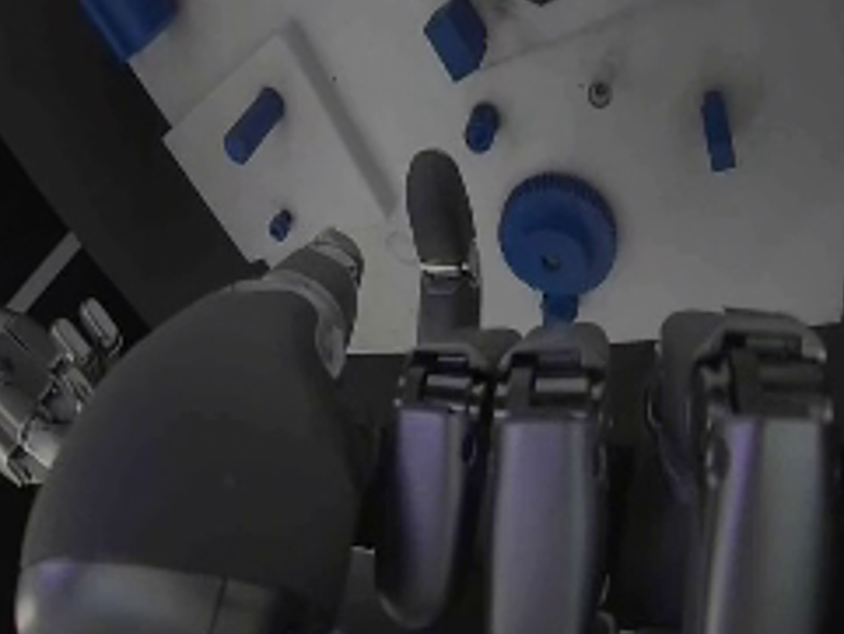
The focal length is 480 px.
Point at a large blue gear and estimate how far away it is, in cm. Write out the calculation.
Location: (558, 236)
Opposite edges: (516, 192), (603, 279)
Apparent span = √((603 - 516)² + (279 - 192)²) = 123 px
Physical span ≈ 5.8 cm
Depth = focal length · physical span / apparent span = 480 · 5.8 / 123 = 22.6 cm
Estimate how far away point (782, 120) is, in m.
0.145
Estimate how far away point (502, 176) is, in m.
0.237
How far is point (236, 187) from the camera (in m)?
0.323
